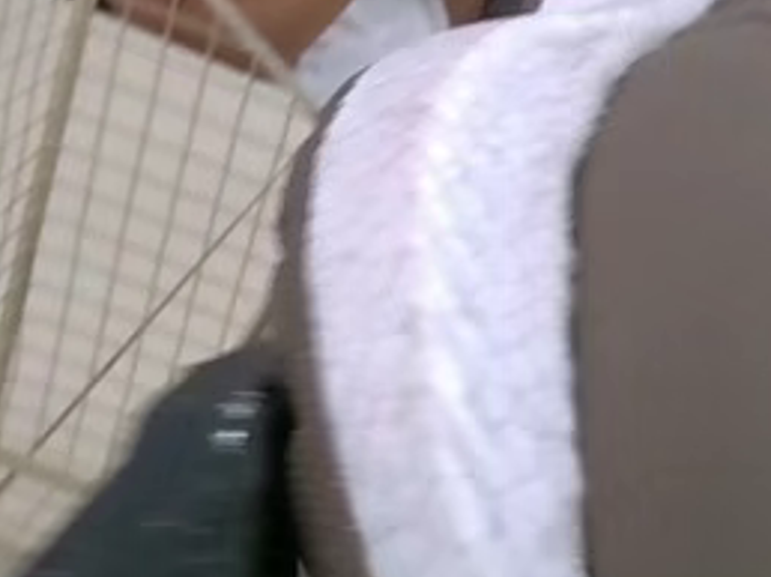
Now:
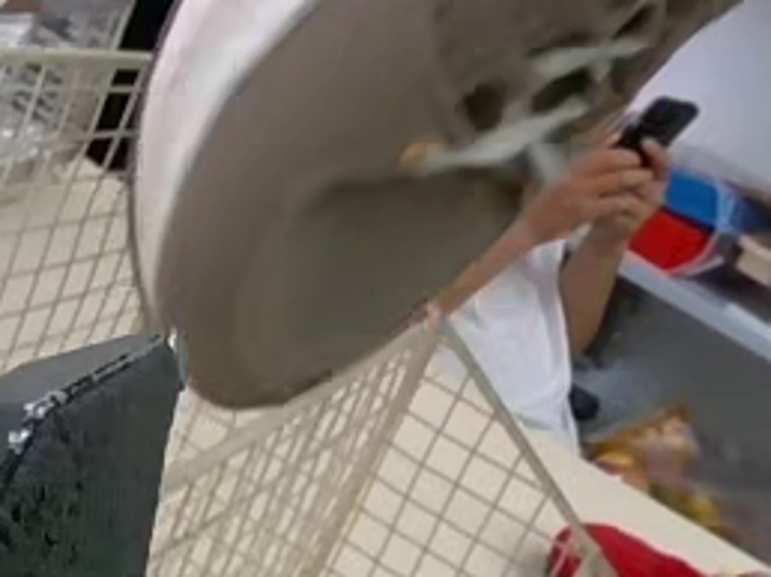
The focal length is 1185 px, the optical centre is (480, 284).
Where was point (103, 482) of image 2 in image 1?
on the gripper
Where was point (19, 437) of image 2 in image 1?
on the gripper
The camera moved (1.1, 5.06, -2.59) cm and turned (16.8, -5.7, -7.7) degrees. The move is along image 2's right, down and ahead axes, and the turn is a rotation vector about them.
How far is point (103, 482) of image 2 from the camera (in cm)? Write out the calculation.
Same point in image 1: it moves with the camera, so can't triangulate
Depth ≈ 8.3 cm
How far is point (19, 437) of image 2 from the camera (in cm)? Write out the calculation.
Same point in image 1: it moves with the camera, so can't triangulate
Depth ≈ 7.1 cm
